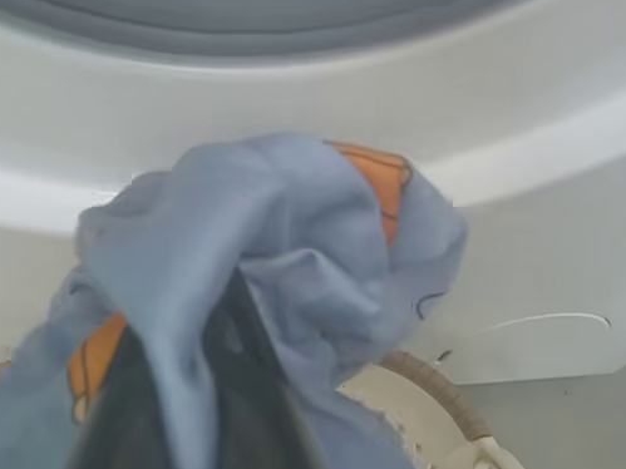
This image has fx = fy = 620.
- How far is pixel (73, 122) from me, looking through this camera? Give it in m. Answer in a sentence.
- The camera is separated from pixel (73, 122) by 0.229m.
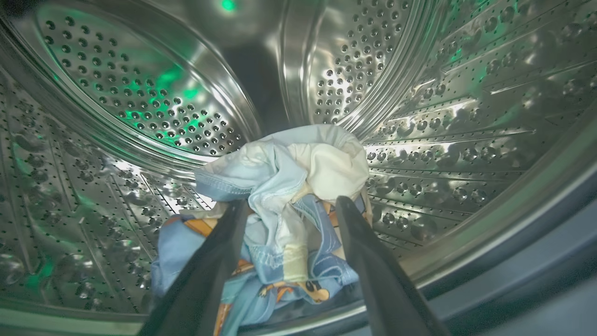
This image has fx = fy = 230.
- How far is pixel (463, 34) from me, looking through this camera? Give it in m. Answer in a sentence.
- The camera is separated from pixel (463, 34) by 0.236m.
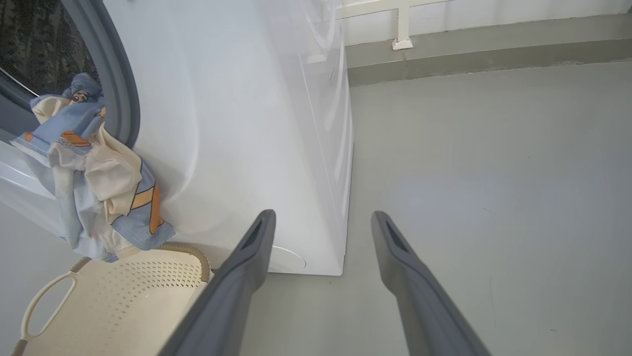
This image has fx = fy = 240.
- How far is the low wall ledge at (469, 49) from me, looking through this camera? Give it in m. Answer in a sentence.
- The camera is separated from the low wall ledge at (469, 49) by 0.759m.
